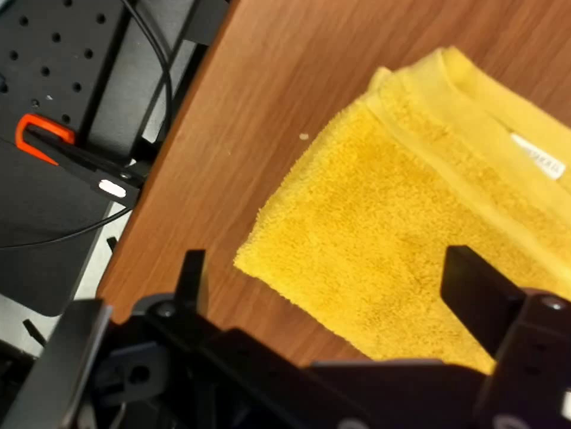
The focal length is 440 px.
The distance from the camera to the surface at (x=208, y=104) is 10.5 in.
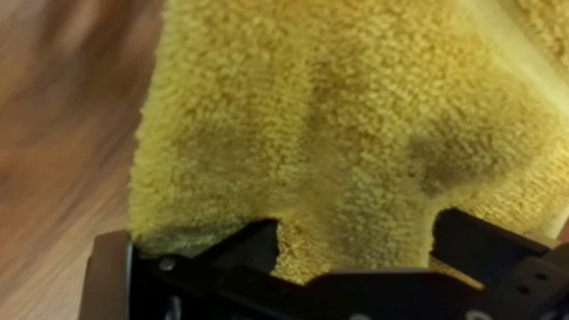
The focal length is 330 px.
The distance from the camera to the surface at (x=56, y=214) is 4.9 in.
